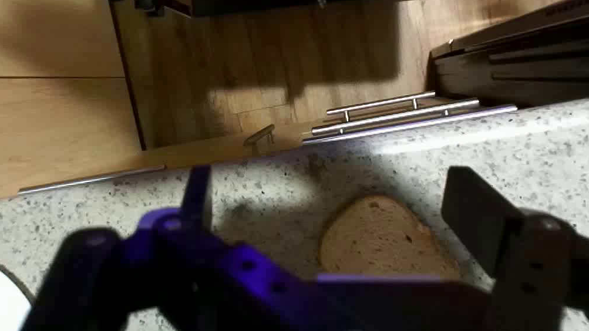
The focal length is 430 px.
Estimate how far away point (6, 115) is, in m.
0.807
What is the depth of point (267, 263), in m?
0.093
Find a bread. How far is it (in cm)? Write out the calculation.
Location: (384, 237)
Endpoints: (321, 232), (438, 238)
Span in pixels = sqrt((438 - 321)^2 + (238 - 232)^2) = 117 px
Physical span ≈ 8.9 cm
Distance = focal length * physical span / span in pixels = 430 * 8.9 / 117 = 32.7 cm
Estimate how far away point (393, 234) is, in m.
0.339
